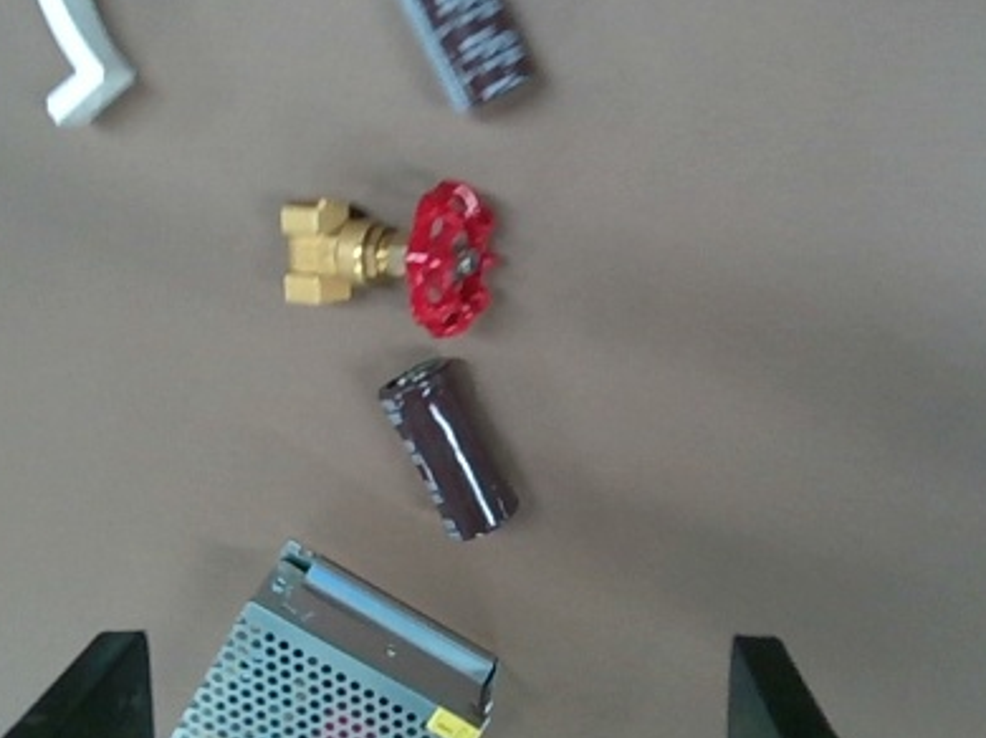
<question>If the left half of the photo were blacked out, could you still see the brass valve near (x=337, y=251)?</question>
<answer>No.</answer>
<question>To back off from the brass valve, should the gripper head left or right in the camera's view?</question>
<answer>Right.</answer>
